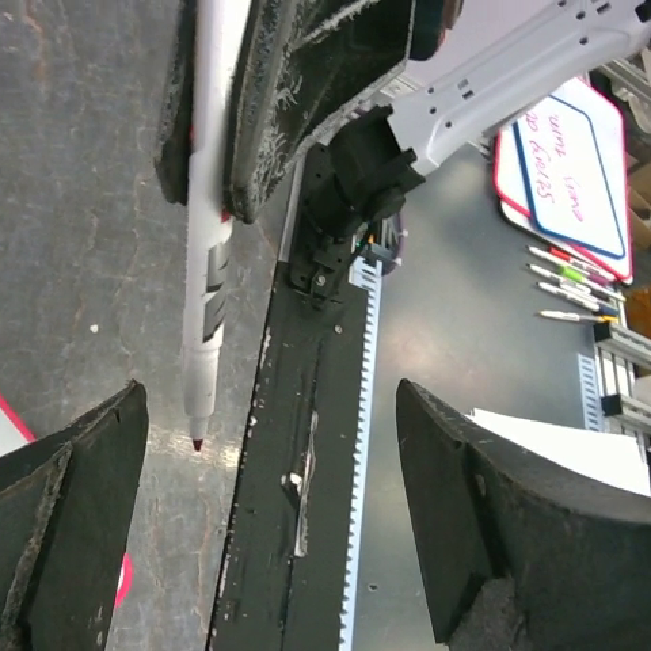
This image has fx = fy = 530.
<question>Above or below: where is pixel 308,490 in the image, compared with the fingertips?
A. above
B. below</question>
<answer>B. below</answer>
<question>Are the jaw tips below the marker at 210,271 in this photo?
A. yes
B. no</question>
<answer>A. yes</answer>
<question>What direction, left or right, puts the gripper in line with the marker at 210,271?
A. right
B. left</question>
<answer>B. left</answer>
